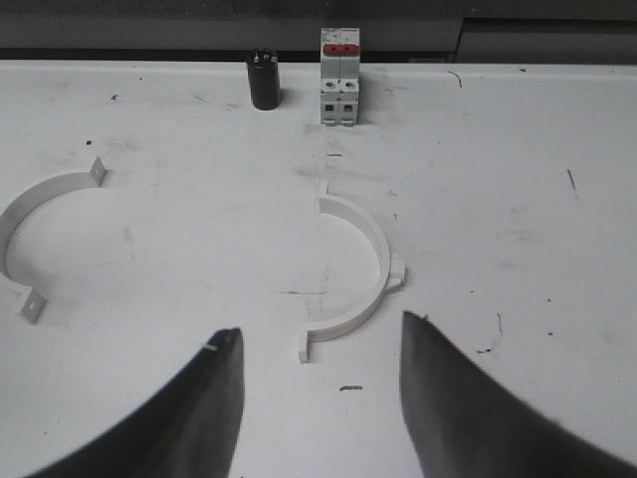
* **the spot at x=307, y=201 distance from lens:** 42.6 cm
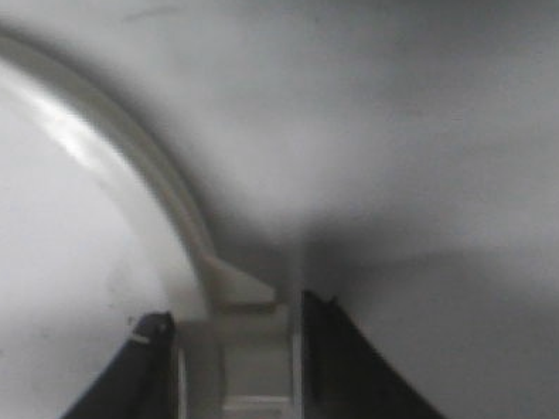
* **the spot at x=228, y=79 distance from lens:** 12.6 cm
